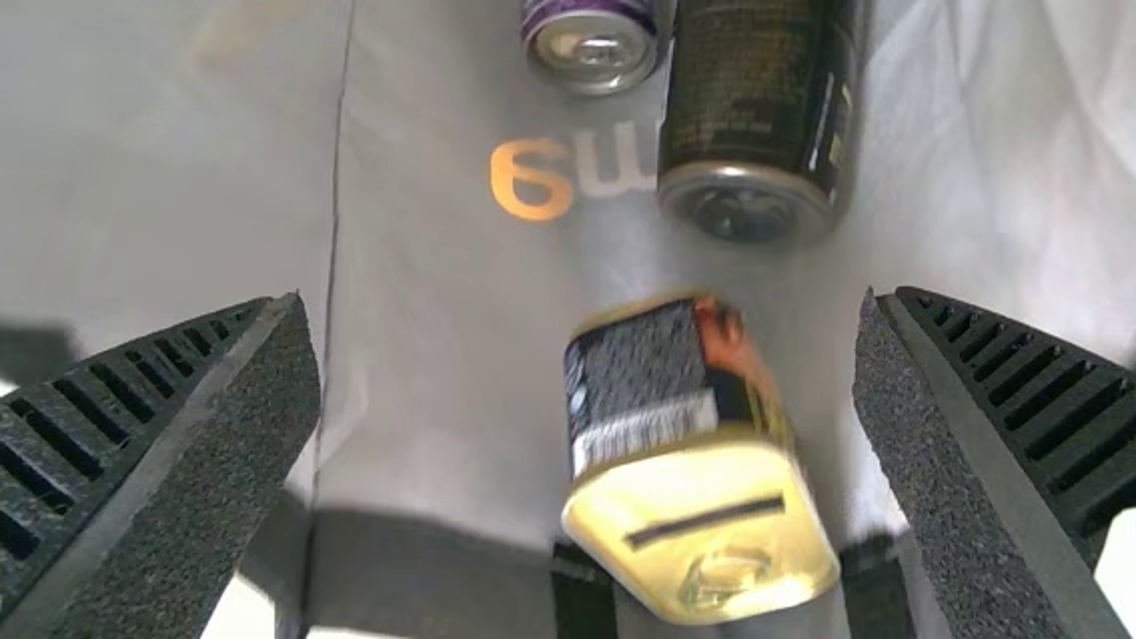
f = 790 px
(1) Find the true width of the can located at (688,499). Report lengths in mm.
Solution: Around 56 millimeters, I'd say.
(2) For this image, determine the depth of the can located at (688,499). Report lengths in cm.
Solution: Roughly 18.8 centimeters.
